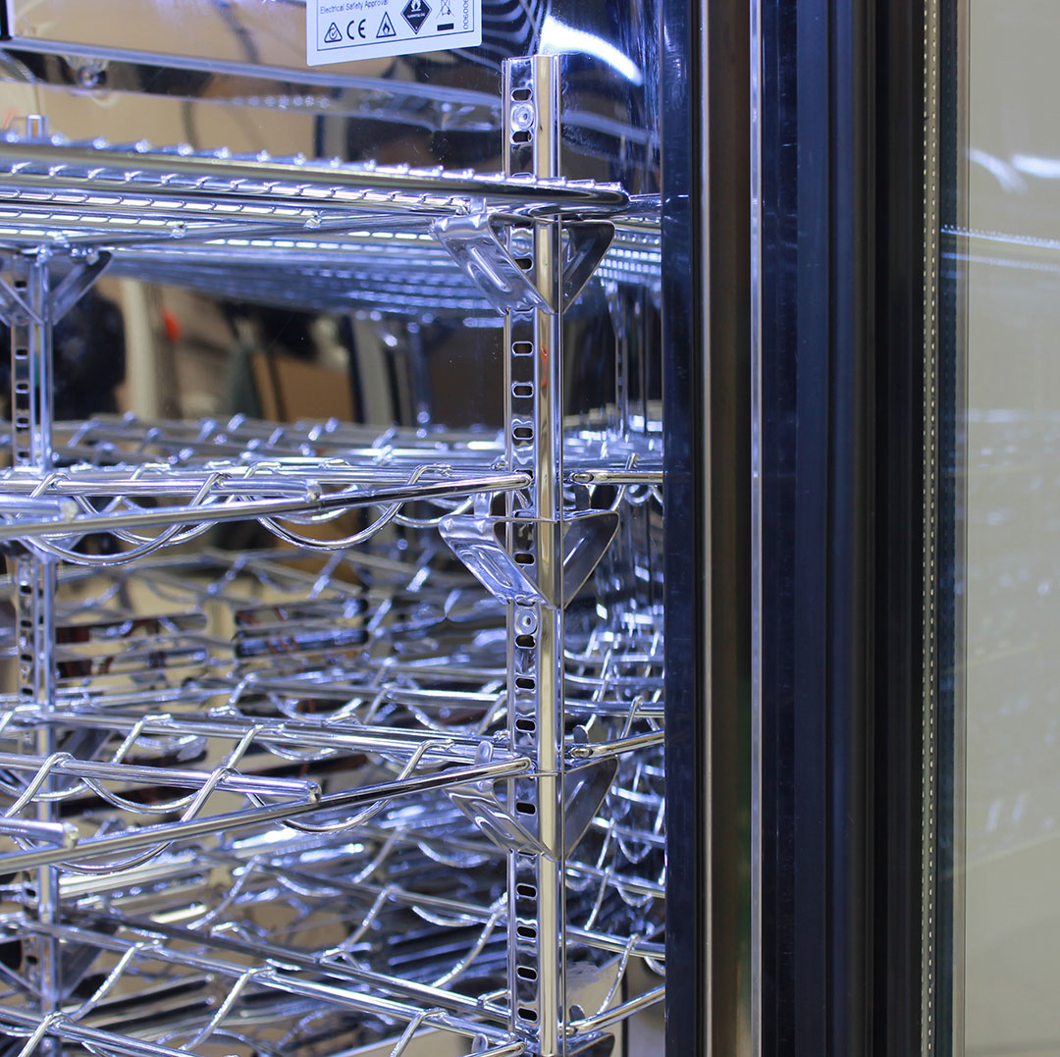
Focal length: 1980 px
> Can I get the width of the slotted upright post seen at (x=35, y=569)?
~0.016 meters.
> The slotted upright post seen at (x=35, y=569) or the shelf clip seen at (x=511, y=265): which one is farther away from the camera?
The slotted upright post.
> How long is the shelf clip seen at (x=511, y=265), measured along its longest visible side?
~0.053 meters.
